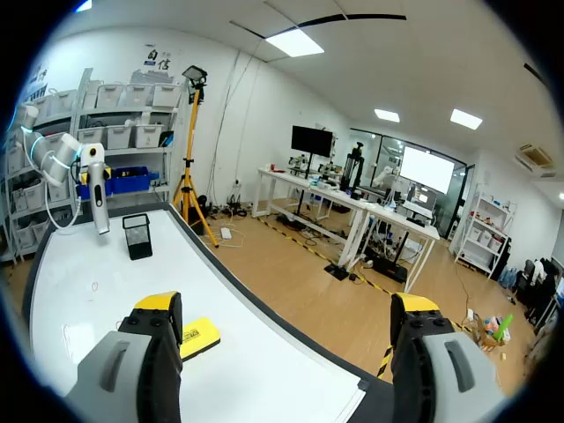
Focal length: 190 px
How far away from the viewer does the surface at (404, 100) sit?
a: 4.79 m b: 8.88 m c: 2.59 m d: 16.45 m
c

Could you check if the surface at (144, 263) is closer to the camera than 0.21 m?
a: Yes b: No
b

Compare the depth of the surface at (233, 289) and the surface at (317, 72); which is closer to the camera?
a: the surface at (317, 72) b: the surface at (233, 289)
b

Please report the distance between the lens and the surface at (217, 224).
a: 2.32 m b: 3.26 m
a

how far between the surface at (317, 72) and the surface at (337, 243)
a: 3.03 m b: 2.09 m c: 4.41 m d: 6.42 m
a

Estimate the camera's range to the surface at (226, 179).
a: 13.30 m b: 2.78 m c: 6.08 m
b

